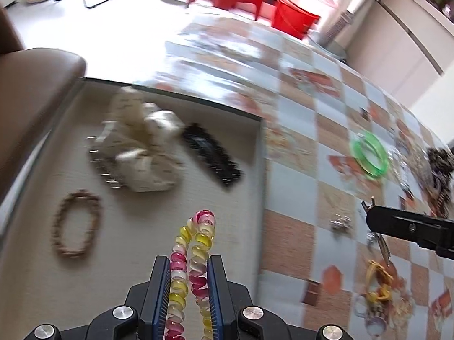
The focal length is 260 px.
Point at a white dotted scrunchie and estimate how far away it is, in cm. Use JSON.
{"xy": [140, 145], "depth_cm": 24.0}
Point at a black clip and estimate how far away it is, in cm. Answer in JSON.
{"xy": [211, 153], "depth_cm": 26.6}
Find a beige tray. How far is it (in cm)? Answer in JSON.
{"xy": [27, 271], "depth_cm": 19.0}
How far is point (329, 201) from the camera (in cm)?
28.4
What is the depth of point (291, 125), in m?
0.325
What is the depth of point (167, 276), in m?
0.107
